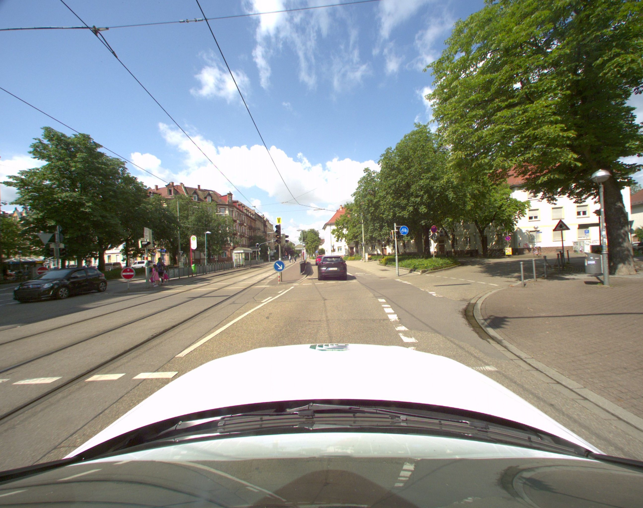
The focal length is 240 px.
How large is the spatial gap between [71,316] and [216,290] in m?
5.37

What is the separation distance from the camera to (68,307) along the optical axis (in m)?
8.75

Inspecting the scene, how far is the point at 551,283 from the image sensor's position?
30.2 feet

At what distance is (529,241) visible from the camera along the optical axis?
34627 millimetres

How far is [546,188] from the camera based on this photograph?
1898 centimetres

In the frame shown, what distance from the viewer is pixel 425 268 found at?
691 inches

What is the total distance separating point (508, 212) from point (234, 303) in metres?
35.4

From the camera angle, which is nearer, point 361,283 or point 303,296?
point 303,296

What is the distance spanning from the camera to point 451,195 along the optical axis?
17577mm

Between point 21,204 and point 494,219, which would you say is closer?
point 21,204

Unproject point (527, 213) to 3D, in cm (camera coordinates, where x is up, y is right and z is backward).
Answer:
(502, 2615, -3128)

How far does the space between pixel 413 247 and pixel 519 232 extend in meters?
23.4

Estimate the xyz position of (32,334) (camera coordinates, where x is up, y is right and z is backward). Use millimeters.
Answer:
(-1829, -6662, -5455)

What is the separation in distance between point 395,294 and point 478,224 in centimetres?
3478

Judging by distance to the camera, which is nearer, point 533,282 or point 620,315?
point 620,315

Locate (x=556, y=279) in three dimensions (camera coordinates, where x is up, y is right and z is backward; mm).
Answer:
(-1094, 9527, -9931)

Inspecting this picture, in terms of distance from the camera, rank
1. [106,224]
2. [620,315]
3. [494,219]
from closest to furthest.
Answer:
[620,315]
[106,224]
[494,219]

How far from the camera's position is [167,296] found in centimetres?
1065

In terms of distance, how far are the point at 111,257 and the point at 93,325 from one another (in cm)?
7390

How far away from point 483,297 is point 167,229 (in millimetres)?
34284

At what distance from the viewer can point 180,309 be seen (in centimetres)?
734

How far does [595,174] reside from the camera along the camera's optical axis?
7.89 meters

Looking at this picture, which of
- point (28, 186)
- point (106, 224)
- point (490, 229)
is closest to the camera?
point (28, 186)
